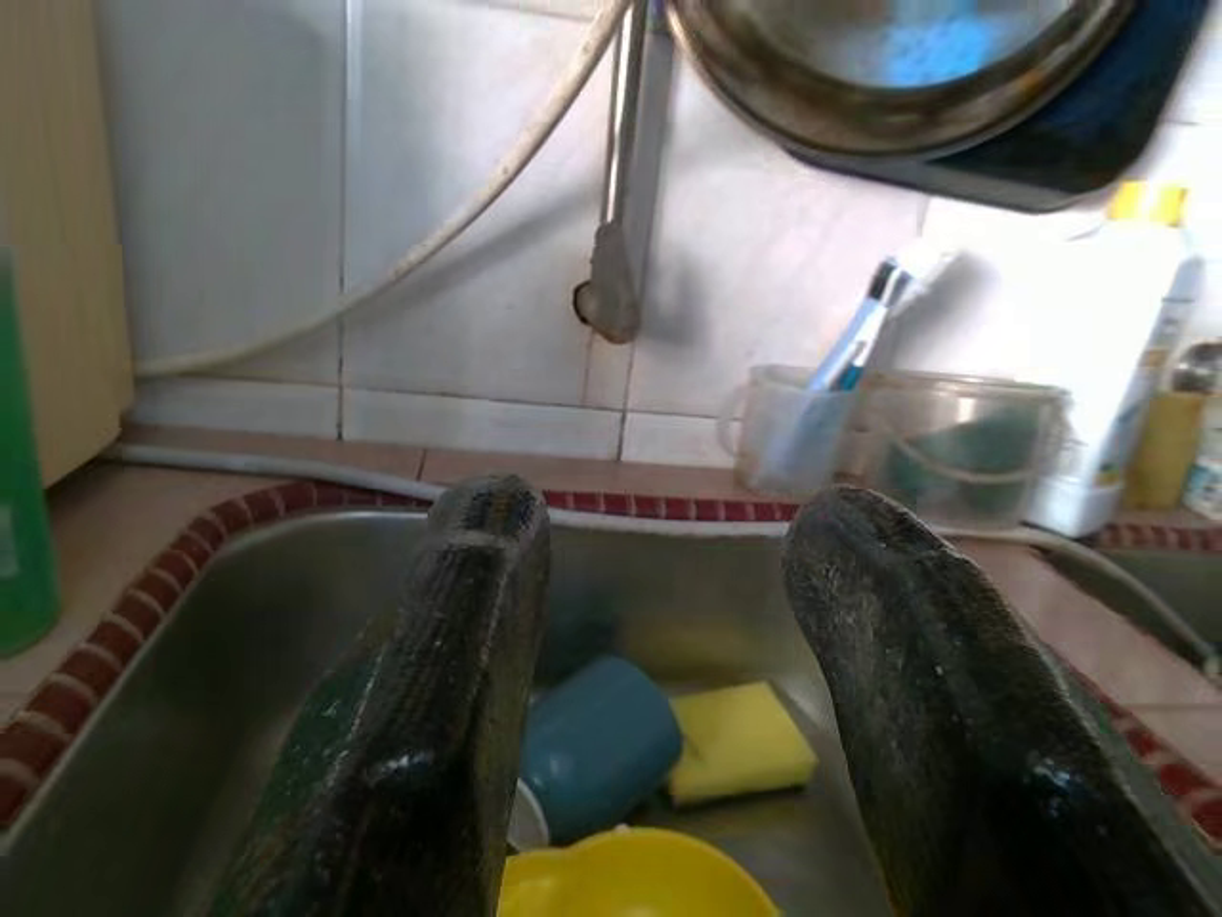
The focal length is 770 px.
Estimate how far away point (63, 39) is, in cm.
34.9
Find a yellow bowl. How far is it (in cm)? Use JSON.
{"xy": [631, 870], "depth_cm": 34.4}
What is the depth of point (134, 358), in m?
0.47
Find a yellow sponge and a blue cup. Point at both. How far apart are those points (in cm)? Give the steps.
Yellow sponge: at (745, 746), depth ≈ 46.2 cm
Blue cup: at (600, 744), depth ≈ 39.7 cm
Gap in the image plane ≈ 9.0 cm
Depth gap = 46.2 − 39.7 = 6.5 cm
Straight-line distance = √(gap in the image plane² + depth gap²) = √(9.0² + 6.5²) = 11.1 cm
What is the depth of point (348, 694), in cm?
6.2
